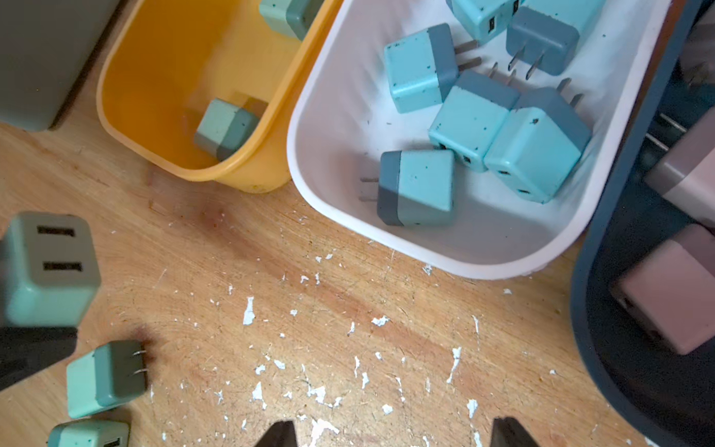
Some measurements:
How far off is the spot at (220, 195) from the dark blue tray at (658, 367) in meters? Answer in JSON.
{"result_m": 0.316}
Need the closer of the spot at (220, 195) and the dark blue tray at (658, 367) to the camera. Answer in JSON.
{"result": "dark blue tray at (658, 367)"}
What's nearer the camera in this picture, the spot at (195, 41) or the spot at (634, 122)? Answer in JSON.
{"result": "spot at (634, 122)"}
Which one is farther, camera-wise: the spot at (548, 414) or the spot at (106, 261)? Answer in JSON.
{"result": "spot at (106, 261)"}
